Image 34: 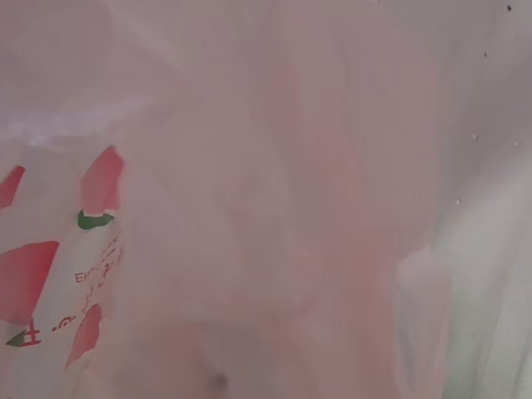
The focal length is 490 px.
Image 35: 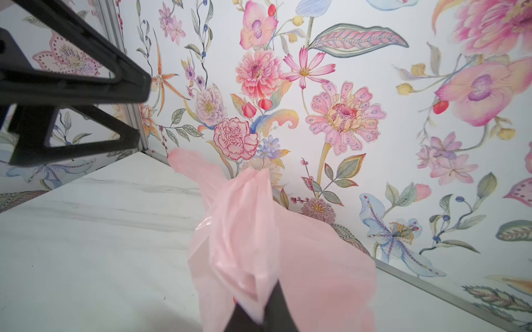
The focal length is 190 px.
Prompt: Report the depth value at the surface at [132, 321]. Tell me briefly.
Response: About 31.8 cm from the camera.

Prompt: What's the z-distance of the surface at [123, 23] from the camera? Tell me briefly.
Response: 57.4 cm from the camera.

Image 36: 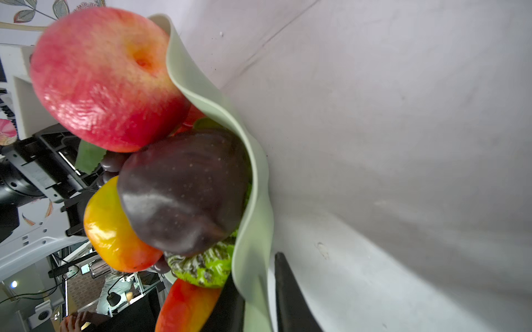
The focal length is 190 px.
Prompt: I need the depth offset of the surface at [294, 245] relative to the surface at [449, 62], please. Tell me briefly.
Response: Roughly 7.7 cm farther from the camera.

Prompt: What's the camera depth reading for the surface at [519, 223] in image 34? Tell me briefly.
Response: 18.6 cm, roughly.

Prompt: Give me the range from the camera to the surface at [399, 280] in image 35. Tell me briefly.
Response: The depth is 41.5 cm.

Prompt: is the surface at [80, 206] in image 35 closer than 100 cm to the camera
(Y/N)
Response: Y

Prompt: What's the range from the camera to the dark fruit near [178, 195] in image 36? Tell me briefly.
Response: About 7.6 cm from the camera.

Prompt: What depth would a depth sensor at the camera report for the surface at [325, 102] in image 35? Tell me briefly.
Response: Estimated at 40.5 cm.

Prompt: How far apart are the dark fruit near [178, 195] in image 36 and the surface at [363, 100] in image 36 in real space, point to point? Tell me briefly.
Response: Looks like 8.9 cm.

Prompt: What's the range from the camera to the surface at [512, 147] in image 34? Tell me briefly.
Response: It's about 18.4 cm away.

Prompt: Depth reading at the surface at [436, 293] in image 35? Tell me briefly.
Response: About 41.9 cm.

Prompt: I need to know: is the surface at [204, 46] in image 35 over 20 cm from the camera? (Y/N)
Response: Y

